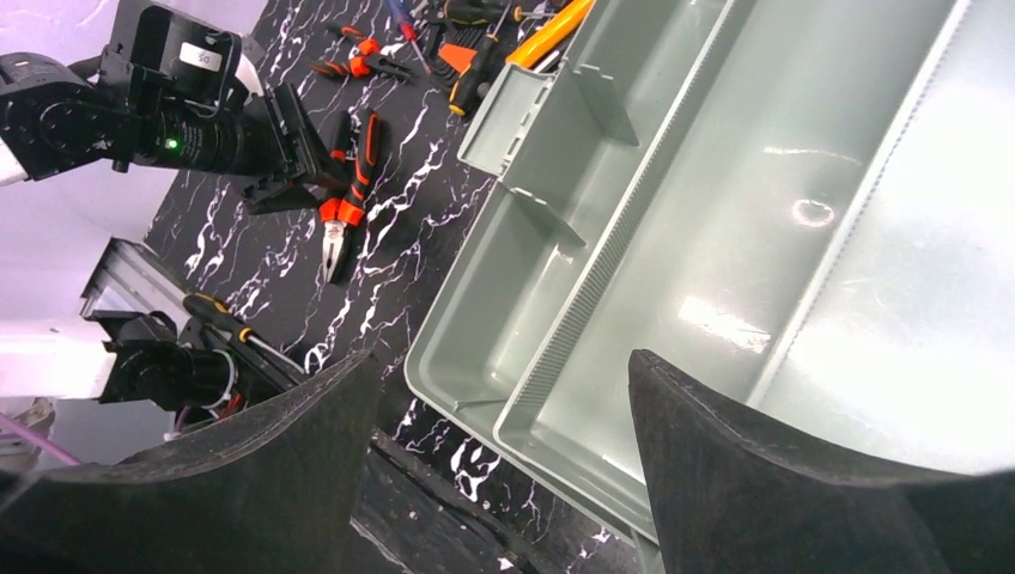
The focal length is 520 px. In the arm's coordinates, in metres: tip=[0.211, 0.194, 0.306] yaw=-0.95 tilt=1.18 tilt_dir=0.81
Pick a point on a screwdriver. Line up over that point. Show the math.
Screwdriver: pixel (474, 77)
Where the gripper would land: (616, 394)
Error right in the image ≈ -0.144 m
Error up in the image ≈ 0.326 m
Image right, in the arm's axes = (cos(yaw), sin(yaw)) = (cos(-0.95), sin(-0.95)) = (0.582, -0.813)
Image up, in the arm's axes = (-sin(yaw), cos(yaw)) = (0.813, 0.582)
Move = error right × image right + error up × image up = -0.144 × (0.582, -0.813) + 0.326 × (0.813, 0.582) = (0.181, 0.307) m
Target = tip + move = (0.211, 0.194) + (0.181, 0.307) = (0.392, 0.501) m
Distance to move = √(0.181² + 0.307²) = 0.356 m
Already lined up (within 0.02 m)? 0.356 ≥ 0.02, so no
